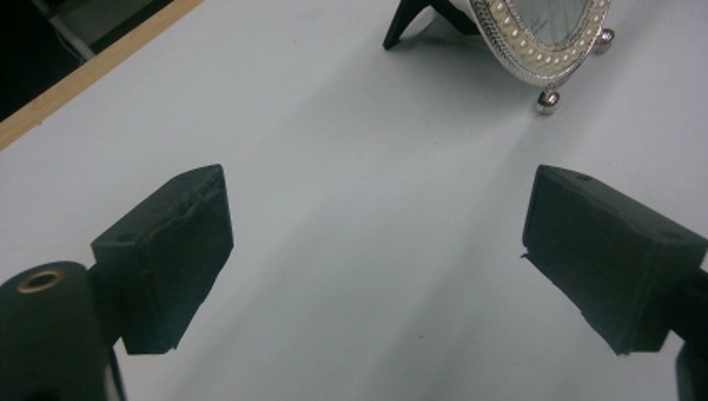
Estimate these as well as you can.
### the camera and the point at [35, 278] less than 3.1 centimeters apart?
no

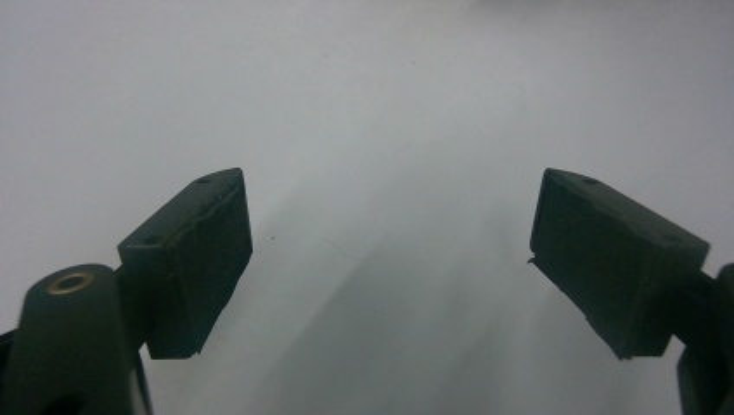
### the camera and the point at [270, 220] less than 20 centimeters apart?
yes

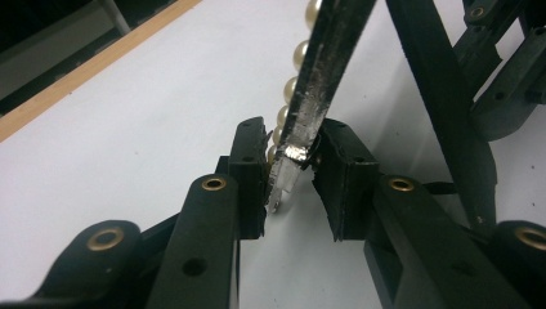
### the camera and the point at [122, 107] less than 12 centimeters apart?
no

